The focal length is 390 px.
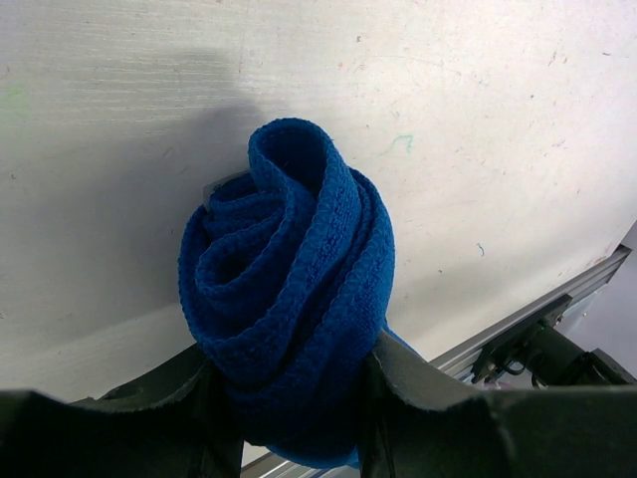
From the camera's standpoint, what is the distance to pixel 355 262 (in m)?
0.094

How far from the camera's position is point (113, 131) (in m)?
0.104

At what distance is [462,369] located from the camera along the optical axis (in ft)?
1.449

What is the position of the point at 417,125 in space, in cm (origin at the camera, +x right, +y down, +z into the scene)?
(4.1, -5.2, 17.3)

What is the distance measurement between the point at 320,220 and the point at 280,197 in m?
0.018

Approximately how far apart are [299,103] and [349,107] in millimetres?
23

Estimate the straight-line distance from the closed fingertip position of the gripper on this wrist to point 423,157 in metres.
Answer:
0.095

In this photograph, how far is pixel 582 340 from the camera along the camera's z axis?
74.3 centimetres

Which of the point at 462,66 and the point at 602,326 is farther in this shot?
the point at 602,326

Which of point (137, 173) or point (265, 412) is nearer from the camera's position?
point (265, 412)

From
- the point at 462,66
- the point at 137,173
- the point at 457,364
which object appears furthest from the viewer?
the point at 457,364

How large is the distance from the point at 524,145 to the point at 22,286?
26.0 centimetres

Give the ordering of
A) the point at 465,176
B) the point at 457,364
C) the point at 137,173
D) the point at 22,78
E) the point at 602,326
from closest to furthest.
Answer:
the point at 22,78 → the point at 137,173 → the point at 465,176 → the point at 457,364 → the point at 602,326

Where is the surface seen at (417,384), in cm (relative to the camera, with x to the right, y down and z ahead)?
(1.7, 2.7, 7.3)

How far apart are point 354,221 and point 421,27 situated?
3.66 inches

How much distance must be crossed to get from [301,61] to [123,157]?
2.43 inches

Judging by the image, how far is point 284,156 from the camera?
10.9 cm

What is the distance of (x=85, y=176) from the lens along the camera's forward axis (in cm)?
10.6

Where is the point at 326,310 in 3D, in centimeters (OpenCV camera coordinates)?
(0.0, 1.6, 9.0)

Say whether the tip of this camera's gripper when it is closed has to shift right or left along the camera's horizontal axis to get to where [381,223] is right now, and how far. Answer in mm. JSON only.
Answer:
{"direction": "right", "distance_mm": 23}

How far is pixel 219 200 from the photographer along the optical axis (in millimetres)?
122

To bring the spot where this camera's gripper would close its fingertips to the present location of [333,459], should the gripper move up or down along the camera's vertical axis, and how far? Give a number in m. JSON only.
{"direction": "down", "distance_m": 0.036}

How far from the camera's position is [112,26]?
0.091m

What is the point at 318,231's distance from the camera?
0.087 metres

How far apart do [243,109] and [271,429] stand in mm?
92

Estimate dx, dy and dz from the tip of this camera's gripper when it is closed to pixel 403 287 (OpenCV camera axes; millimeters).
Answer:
(59, 5, 103)

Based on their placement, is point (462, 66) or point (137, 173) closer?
point (137, 173)
